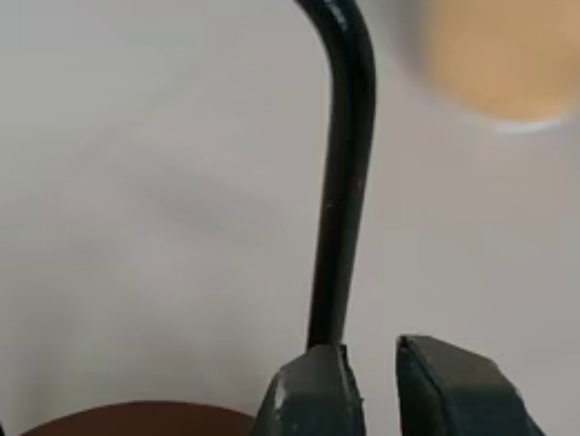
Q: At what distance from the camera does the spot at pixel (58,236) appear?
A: 25.5 centimeters.
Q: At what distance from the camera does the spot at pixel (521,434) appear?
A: 7.1 centimeters.
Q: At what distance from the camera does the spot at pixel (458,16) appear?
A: 27.3 centimeters.
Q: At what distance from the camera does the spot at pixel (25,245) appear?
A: 25.2 centimeters.
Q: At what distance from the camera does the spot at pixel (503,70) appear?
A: 28.0 centimeters.
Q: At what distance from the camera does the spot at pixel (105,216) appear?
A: 26.1 centimeters.
